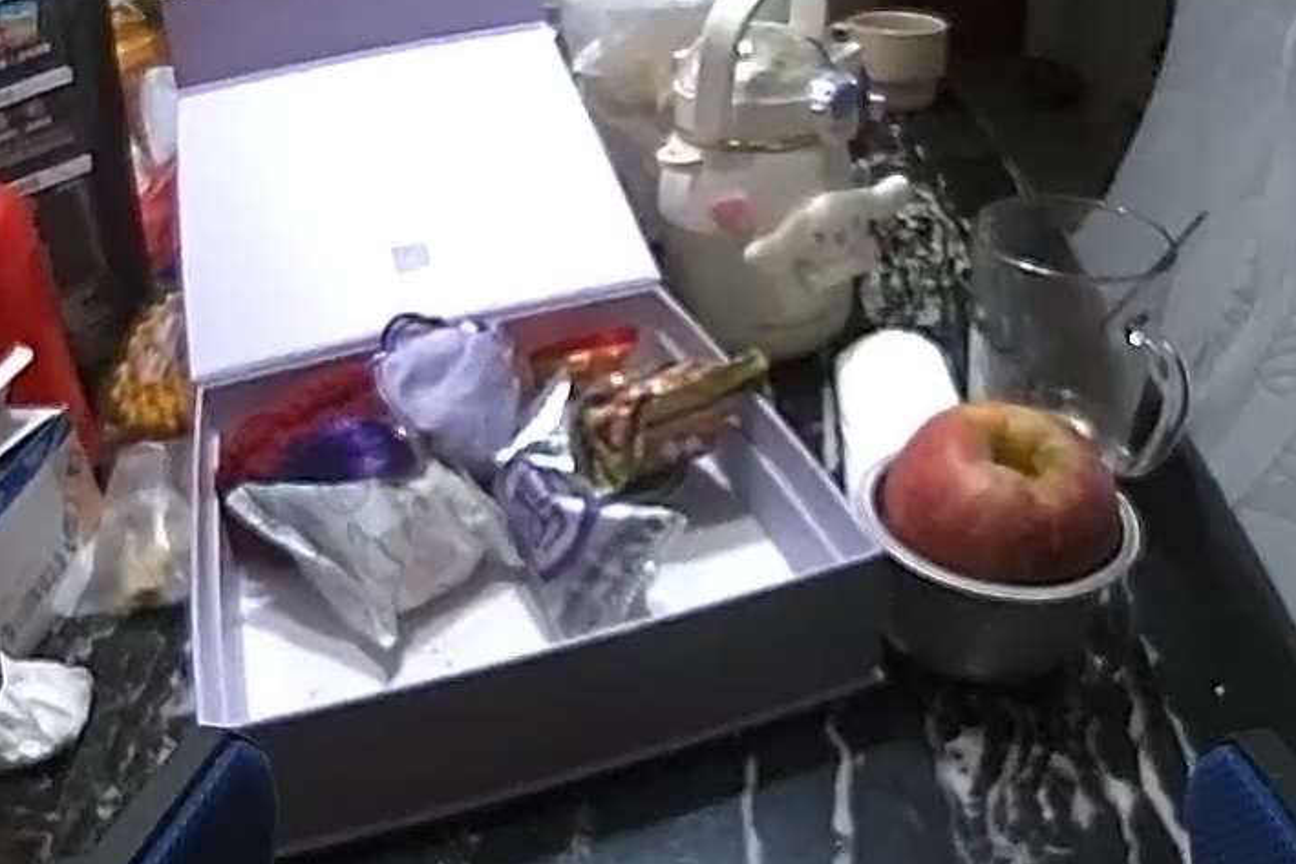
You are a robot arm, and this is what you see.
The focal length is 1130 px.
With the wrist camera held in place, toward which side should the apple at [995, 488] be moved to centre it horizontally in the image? left
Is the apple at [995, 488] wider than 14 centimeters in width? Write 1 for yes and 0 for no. 0
